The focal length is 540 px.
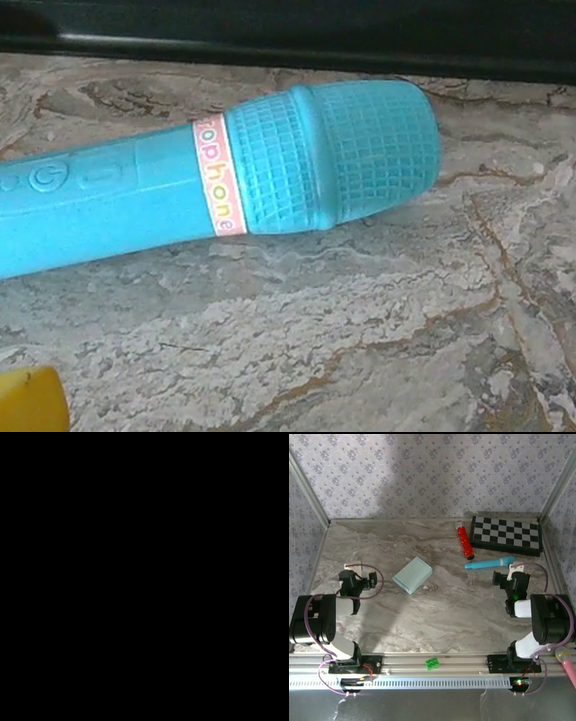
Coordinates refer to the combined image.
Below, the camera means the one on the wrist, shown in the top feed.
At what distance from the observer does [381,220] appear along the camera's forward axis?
0.600 feet

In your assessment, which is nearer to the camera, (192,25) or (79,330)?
(79,330)

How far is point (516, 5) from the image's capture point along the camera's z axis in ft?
0.66

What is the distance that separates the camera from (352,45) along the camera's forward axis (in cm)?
22.1

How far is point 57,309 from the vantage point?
16.7 cm

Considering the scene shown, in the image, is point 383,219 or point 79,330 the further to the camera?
point 383,219

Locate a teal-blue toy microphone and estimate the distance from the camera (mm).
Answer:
[160,186], 151 mm

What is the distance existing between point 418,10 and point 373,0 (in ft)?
0.06

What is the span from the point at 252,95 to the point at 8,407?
6.28 inches

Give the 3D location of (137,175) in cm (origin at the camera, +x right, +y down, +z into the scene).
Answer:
(-4.1, -1.1, 15.1)

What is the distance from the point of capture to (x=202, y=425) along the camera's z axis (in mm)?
146

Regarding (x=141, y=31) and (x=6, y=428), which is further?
(x=141, y=31)

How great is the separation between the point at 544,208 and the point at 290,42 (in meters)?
0.12

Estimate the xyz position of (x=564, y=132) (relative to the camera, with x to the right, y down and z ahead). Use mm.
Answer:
(110, -33, 206)

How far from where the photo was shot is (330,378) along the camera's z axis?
152 millimetres

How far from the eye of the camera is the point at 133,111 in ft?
0.71

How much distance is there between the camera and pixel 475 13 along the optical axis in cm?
20.5

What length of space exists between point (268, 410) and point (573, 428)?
0.269 ft
